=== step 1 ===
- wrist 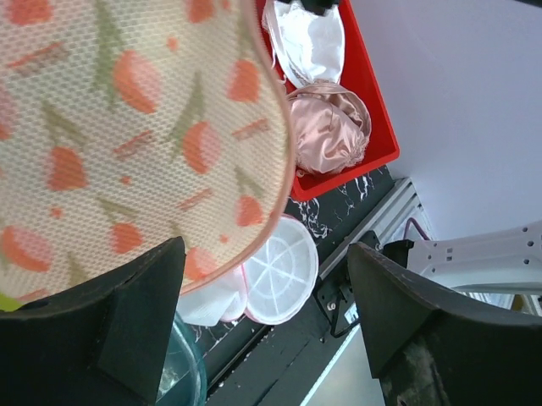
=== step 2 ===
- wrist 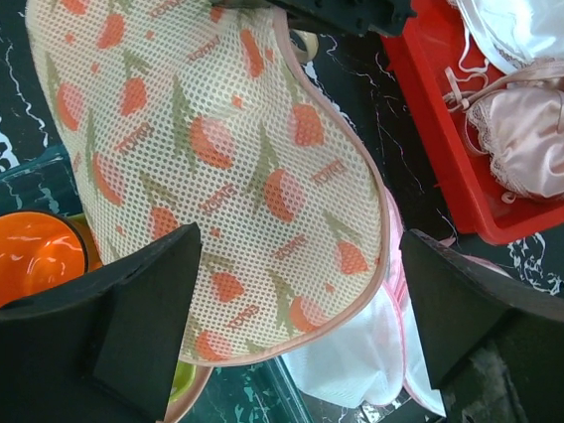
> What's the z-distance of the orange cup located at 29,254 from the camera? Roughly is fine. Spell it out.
Thirteen inches
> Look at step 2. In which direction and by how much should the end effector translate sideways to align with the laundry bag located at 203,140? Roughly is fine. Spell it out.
Left by two inches
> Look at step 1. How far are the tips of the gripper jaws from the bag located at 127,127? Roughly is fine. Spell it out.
Four inches
